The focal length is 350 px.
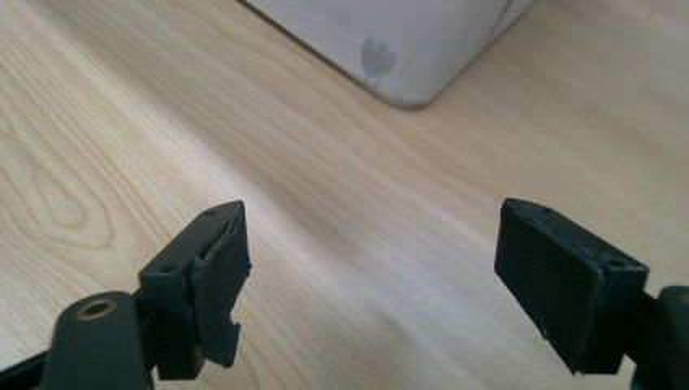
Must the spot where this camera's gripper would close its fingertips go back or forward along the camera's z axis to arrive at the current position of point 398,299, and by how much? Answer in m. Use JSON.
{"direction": "forward", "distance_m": 0.026}

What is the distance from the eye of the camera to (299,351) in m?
0.124

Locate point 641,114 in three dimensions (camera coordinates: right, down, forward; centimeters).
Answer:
(18.5, -5.0, 21.8)

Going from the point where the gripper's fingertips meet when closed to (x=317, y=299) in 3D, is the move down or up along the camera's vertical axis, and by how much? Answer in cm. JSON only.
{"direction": "down", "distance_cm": 3.3}

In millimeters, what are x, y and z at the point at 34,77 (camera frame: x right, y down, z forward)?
(-141, -54, 161)

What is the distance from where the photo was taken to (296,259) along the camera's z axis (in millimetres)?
140

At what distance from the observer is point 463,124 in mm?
190

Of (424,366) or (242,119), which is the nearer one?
(424,366)

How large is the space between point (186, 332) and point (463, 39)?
0.537 ft

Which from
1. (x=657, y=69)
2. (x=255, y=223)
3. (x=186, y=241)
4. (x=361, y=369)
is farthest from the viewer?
(x=657, y=69)

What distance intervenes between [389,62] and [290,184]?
0.253 ft

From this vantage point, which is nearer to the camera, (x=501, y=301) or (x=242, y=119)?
(x=501, y=301)

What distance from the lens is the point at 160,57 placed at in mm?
179

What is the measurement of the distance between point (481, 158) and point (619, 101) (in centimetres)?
11.8

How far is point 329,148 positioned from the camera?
6.63 inches

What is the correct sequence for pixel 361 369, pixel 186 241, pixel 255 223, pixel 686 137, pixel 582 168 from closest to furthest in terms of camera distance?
pixel 186 241 < pixel 361 369 < pixel 255 223 < pixel 582 168 < pixel 686 137

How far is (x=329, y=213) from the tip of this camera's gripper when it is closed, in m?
0.042

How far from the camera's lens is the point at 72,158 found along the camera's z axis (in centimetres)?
14.5

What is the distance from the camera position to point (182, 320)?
63 millimetres

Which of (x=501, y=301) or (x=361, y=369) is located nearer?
(x=361, y=369)

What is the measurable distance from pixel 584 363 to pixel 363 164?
0.116m

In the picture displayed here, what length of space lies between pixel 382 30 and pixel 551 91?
0.122m

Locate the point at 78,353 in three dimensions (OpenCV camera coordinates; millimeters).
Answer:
(-38, 23, 50)

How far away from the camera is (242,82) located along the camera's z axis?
18.0 cm

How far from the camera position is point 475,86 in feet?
0.676

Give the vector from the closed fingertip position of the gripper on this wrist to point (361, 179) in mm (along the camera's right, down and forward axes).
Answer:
(-1, -14, 50)

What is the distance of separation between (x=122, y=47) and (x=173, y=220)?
0.339 ft
